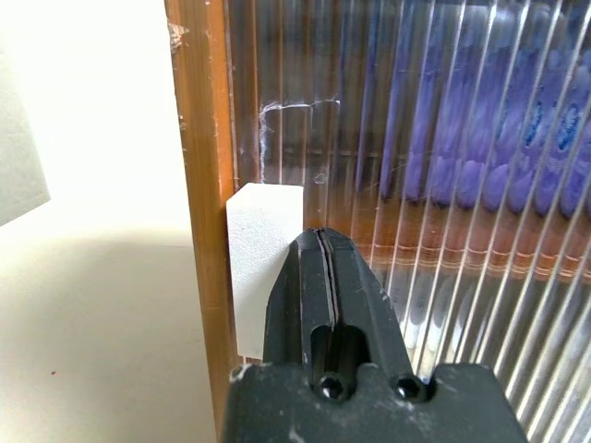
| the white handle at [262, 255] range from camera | 0.101 meters. |
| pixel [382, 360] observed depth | 0.063 meters. |
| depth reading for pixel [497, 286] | 0.117 meters. |
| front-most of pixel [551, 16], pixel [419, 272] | Pixel [551, 16]. |
